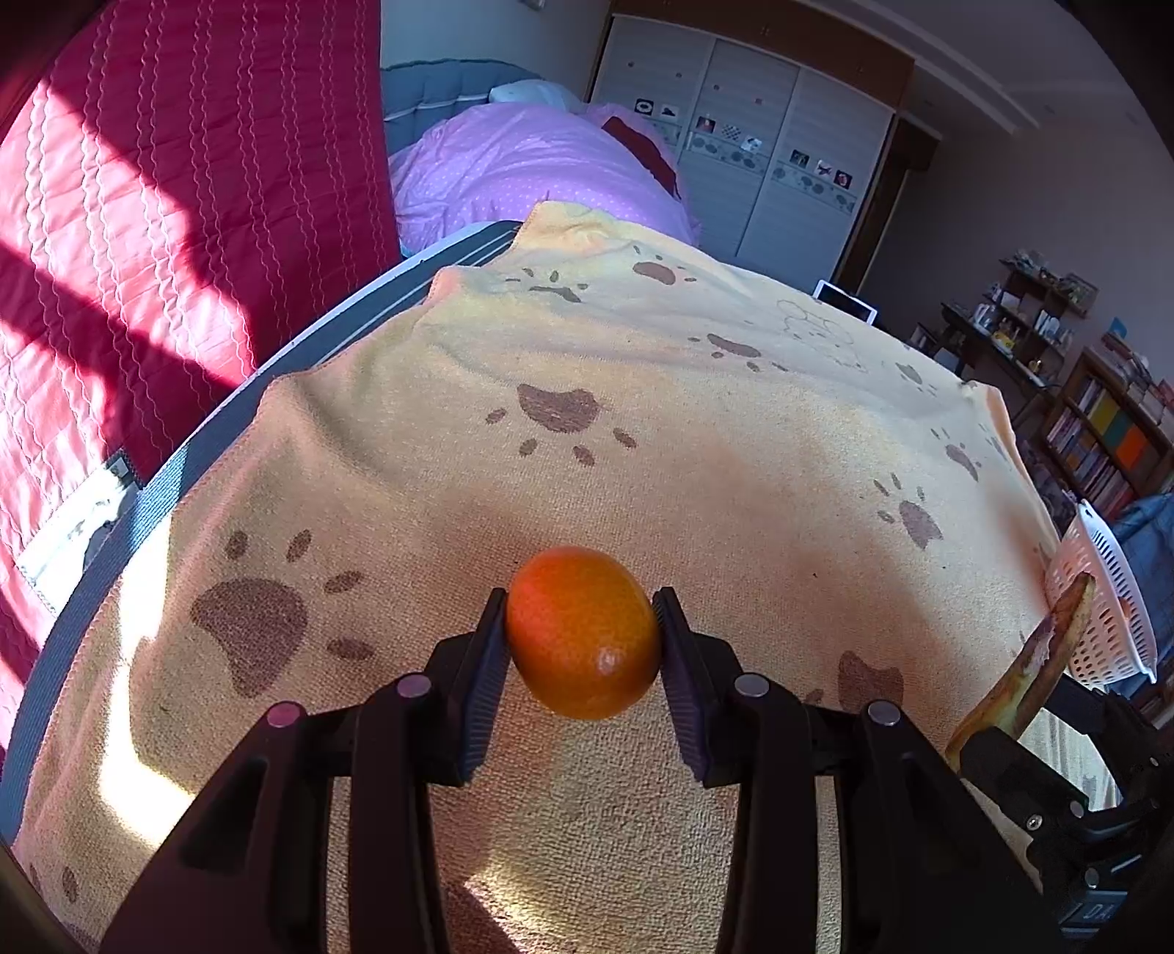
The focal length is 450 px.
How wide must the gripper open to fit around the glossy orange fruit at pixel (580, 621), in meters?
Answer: 0.035 m
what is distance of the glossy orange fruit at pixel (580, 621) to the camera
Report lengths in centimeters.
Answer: 9.5 cm
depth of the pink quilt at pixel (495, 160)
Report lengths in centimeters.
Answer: 96.2 cm
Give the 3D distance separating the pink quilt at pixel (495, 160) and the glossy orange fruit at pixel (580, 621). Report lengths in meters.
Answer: 1.265 m
